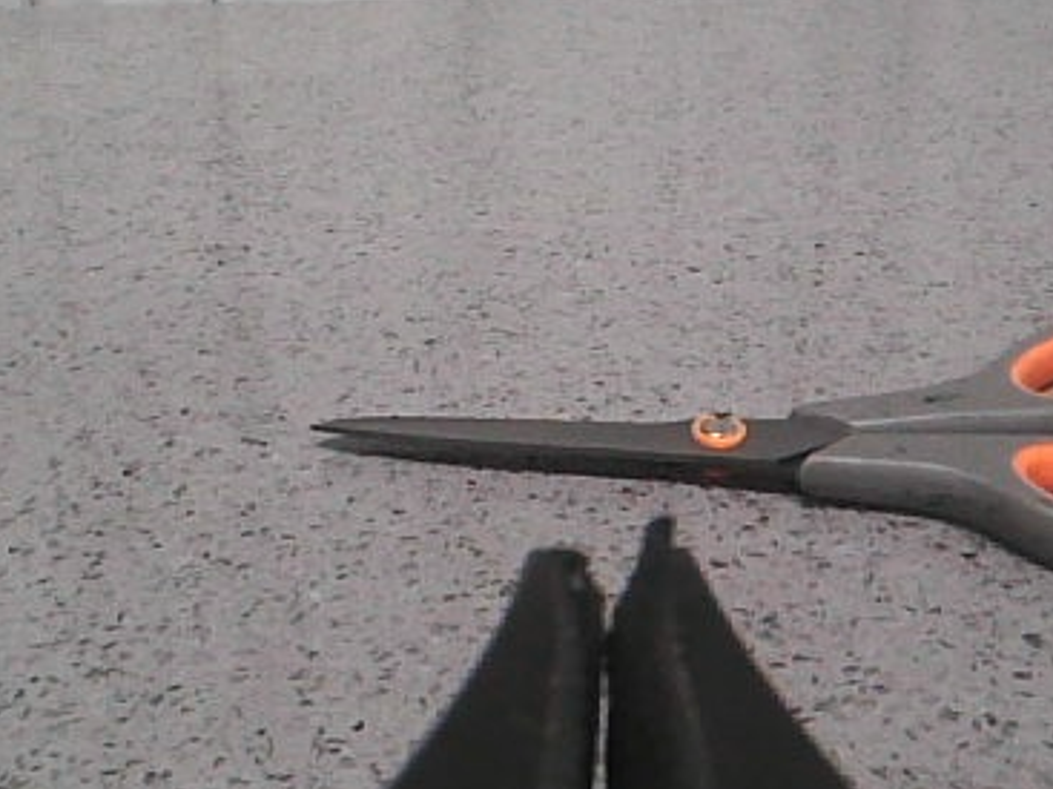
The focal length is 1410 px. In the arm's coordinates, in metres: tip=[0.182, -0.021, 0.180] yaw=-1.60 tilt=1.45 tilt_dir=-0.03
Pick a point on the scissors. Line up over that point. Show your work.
Scissors: pixel (928, 454)
Where the gripper would land: below the image
Error right in the image: about 0.061 m
Error up in the image: about 0.127 m
Image right, in the arm's axes = (cos(yaw), sin(yaw)) = (cos(-1.60), sin(-1.60)) = (-0.029, -1.000)
Image up, in the arm's axes = (-sin(yaw), cos(yaw)) = (1.000, -0.029)
Move = error right * image right + error up * image up = 0.061 * (-0.029, -1.000) + 0.127 * (1.000, -0.029) = (0.125, -0.065) m
Target = tip + move = (0.182, -0.021) + (0.125, -0.065) = (0.307, -0.086) m
Distance to move = sqrt(0.125^2 + (-0.065)^2) = 0.141 m
Already lined up (within 0.02 m)? 0.141 >= 0.02, so no
